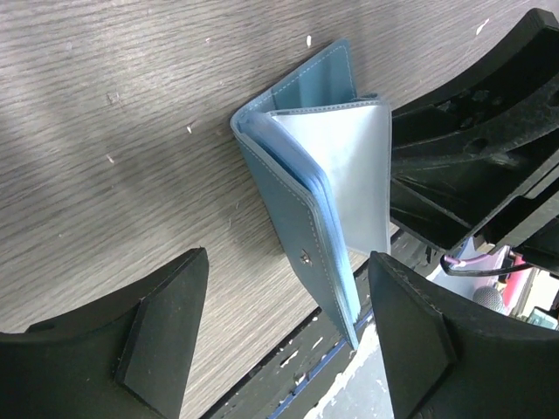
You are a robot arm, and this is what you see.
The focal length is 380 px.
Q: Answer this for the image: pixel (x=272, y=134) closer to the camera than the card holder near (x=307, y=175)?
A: no
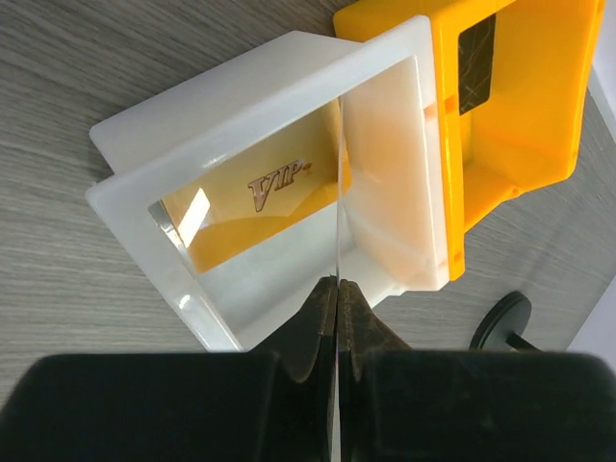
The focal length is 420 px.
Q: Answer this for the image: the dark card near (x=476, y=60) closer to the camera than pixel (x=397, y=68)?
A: no
